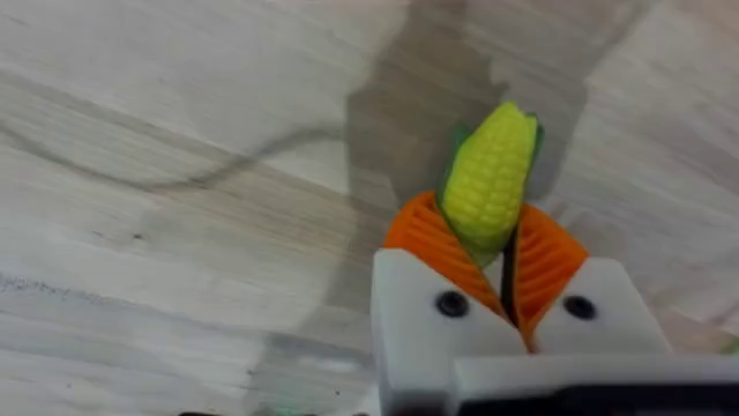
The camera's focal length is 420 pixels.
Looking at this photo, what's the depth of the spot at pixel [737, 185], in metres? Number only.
0.223
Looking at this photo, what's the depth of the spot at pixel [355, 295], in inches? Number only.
10.2
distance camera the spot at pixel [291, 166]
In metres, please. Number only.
0.203
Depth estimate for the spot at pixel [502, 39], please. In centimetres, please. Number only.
17.3
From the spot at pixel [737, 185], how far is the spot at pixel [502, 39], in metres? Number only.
0.160
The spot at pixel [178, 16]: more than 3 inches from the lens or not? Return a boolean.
True
